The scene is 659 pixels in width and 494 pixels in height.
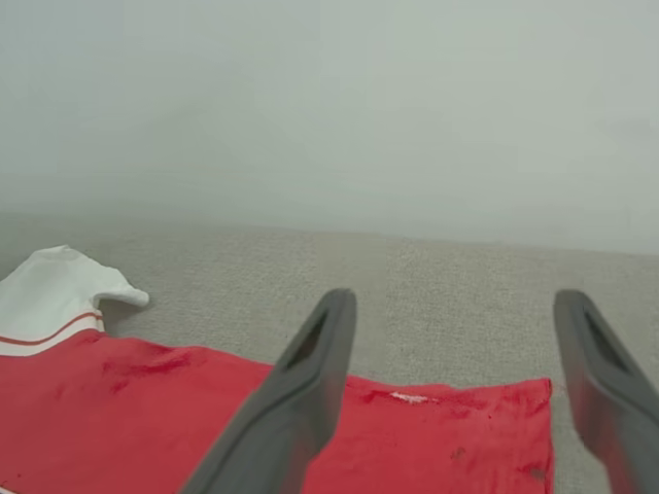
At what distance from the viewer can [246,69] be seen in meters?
0.598

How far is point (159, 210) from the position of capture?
2.443ft

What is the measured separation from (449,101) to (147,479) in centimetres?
43.8

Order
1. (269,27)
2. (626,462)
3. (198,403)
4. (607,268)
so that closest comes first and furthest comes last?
1. (626,462)
2. (198,403)
3. (607,268)
4. (269,27)

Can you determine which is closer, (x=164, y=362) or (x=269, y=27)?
(x=164, y=362)

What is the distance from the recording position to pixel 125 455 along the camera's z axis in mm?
270

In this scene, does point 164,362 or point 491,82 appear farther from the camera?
point 491,82

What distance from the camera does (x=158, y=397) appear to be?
299mm

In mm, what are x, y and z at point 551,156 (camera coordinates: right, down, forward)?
(239, -101, 516)

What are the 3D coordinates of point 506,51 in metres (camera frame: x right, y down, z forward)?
(0.174, -0.197, 0.486)

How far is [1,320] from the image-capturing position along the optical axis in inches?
15.58

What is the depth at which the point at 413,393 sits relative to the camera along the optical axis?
27.0 cm

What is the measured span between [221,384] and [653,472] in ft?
0.879

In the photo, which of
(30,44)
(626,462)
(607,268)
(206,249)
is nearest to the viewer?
(626,462)

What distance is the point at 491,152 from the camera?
1.767 ft

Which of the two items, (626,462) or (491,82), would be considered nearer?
(626,462)

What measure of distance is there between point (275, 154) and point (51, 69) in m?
0.290

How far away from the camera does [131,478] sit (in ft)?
0.845

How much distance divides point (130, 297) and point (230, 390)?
0.446ft

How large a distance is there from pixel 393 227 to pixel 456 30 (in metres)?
0.239

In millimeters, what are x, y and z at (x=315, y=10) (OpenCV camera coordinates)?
(-12, -241, 538)

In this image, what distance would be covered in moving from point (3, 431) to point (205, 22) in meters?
0.447

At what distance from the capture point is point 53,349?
1.172ft
